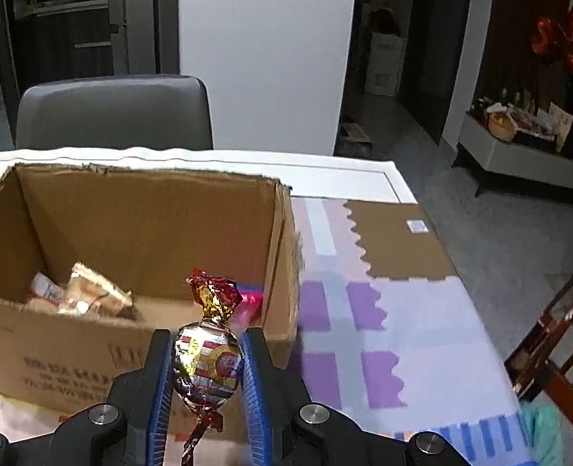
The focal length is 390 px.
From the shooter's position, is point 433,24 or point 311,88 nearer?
point 311,88

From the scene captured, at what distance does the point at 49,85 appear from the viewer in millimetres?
595

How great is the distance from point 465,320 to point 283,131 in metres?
1.174

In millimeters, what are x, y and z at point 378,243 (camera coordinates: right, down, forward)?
(121, 14, 499)

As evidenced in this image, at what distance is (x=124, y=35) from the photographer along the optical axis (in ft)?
4.491

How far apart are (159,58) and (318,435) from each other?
1.398 m

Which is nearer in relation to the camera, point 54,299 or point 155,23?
point 54,299

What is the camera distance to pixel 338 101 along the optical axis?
1.401m

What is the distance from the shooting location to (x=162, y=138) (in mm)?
650

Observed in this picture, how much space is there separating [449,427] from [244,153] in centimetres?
51.3

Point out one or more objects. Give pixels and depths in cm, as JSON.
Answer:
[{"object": "tabletop", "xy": [359, 344], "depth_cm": 37.0}, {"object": "foil sweet", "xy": [209, 360], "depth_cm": 10.1}, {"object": "box", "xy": [100, 351], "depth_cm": 18.6}]

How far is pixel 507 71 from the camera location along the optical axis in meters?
2.055

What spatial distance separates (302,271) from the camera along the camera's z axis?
0.441 meters

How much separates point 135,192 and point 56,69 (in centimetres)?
347.5

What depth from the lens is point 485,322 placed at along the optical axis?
4.662ft

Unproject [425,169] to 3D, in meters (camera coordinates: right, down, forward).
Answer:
(0.903, -0.399, 2.371)

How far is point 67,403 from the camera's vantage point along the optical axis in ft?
0.791

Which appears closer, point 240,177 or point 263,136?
point 240,177
